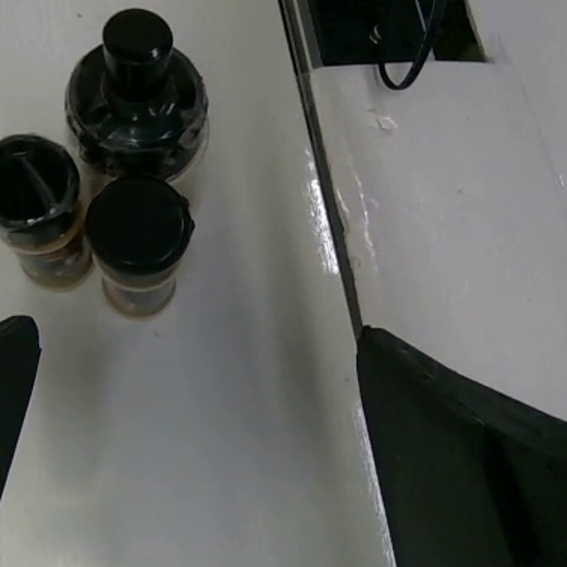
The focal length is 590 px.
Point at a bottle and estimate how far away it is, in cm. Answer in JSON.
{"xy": [136, 100], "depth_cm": 22.3}
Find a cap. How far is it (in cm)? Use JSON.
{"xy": [136, 39], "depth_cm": 20.3}
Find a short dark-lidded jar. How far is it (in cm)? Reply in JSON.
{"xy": [26, 179], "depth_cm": 22.3}
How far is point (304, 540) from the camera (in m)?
0.300
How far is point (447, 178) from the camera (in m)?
0.362
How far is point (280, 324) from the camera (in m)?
0.328
